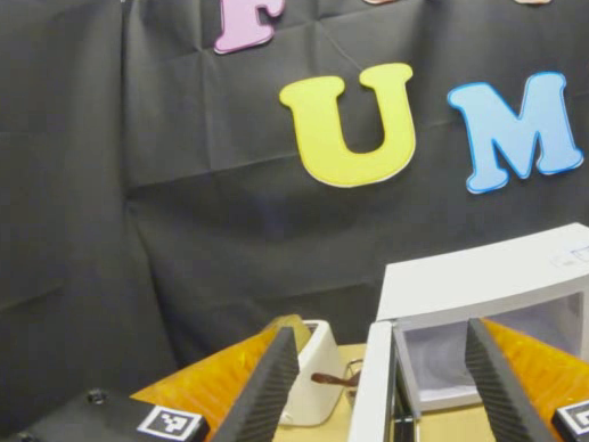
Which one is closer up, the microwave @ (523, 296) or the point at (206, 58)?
The microwave @ (523, 296)

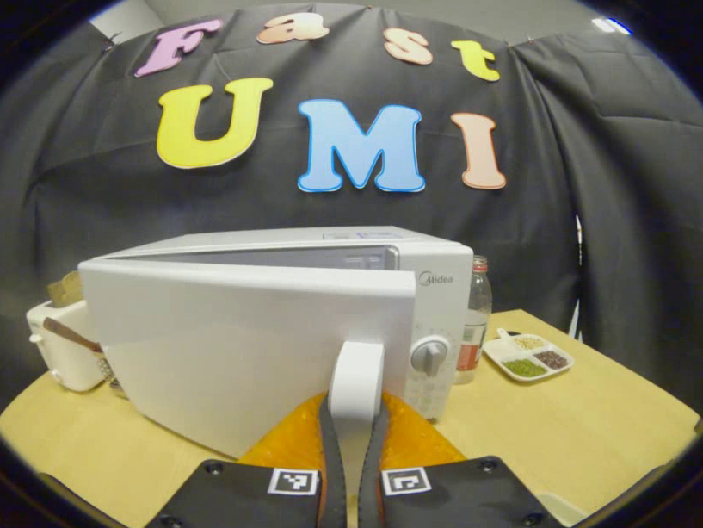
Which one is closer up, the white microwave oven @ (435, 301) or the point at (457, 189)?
The white microwave oven @ (435, 301)

